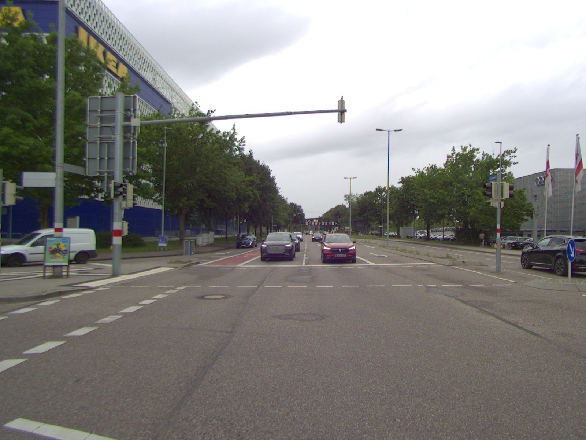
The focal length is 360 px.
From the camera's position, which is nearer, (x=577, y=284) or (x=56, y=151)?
(x=577, y=284)

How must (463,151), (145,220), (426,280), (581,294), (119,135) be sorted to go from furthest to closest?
1. (145,220)
2. (463,151)
3. (119,135)
4. (426,280)
5. (581,294)

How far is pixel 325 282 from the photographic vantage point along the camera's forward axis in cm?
1000

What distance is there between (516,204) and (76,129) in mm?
37978

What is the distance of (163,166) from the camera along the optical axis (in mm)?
32930

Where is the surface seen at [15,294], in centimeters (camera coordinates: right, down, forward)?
(-579, 150, 792)

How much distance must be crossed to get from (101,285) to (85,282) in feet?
2.75

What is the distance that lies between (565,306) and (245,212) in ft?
202

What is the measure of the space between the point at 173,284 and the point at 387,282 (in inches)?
234

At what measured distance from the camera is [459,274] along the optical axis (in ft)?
38.1

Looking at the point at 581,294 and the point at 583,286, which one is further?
the point at 583,286

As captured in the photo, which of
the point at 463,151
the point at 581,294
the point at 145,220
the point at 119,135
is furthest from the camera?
the point at 145,220

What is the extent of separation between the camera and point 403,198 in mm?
60184

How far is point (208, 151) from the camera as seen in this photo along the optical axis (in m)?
33.6

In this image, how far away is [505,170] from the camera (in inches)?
1470

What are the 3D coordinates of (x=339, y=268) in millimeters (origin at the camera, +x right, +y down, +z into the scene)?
(1833, 1822, 14030)

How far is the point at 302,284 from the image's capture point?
32.2 feet

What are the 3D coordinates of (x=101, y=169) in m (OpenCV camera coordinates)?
(-7.01, -1.79, 13.74)

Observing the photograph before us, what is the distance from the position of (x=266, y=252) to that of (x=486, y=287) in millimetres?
12772

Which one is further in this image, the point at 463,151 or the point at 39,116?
the point at 463,151

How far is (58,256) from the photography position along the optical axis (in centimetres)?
1206

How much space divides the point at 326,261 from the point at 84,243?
12.4 meters

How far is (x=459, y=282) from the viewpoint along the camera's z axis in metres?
9.82
